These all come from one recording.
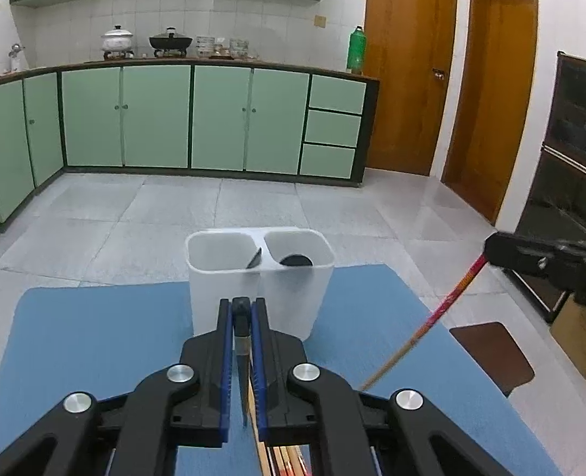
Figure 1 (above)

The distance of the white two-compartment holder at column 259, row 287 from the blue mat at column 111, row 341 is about 0.196 metres.
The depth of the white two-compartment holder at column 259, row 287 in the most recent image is 0.315 metres.
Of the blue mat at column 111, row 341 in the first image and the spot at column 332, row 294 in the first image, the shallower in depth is the blue mat at column 111, row 341 in the first image.
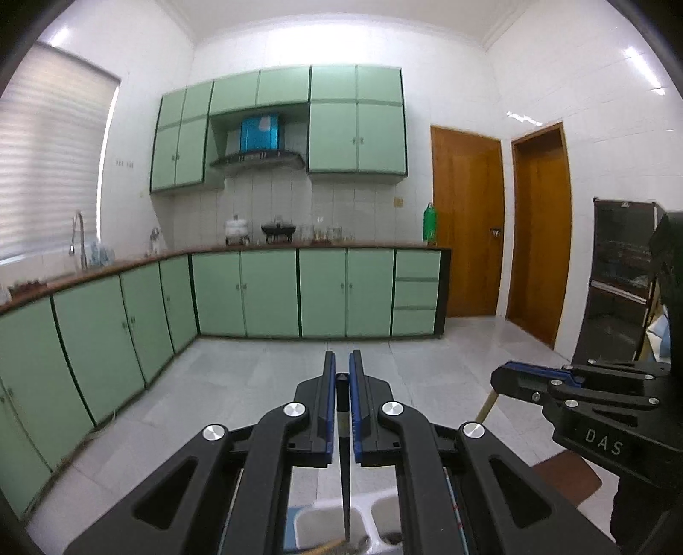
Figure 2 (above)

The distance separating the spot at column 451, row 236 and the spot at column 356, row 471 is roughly 2.268 metres.
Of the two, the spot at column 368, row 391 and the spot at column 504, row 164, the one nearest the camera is the spot at column 368, row 391.
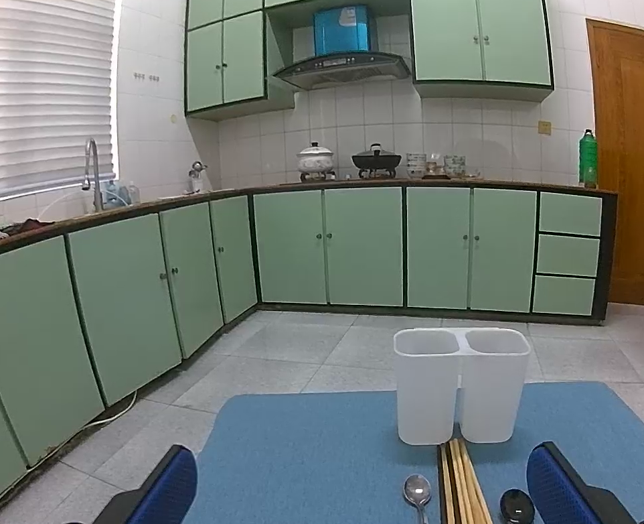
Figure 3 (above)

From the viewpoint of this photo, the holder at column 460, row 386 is 0.413 metres away.
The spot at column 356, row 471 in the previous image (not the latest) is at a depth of 0.840 metres.
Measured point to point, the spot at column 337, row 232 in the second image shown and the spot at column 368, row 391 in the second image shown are 1.964 metres apart.
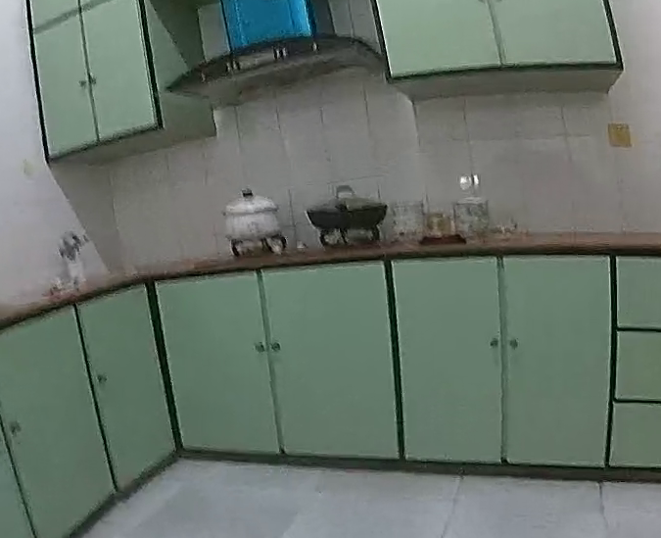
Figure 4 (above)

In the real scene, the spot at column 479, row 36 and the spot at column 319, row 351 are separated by 1.210 metres, point to point.
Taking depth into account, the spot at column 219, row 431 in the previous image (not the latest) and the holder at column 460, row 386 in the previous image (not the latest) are 0.314 metres apart.
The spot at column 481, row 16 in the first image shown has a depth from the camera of 2.057 metres.
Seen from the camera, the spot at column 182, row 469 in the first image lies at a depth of 0.232 metres.
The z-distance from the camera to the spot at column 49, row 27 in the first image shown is 1.736 metres.
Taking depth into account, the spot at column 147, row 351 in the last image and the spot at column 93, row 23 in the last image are 1.430 metres apart.
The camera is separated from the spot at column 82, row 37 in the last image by 2.312 metres.
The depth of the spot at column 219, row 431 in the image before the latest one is 0.496 metres.
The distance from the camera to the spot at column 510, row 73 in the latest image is 1.861 metres.
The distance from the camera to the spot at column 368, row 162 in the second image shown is 1.841 metres.
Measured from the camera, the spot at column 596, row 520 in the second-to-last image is 0.060 metres away.
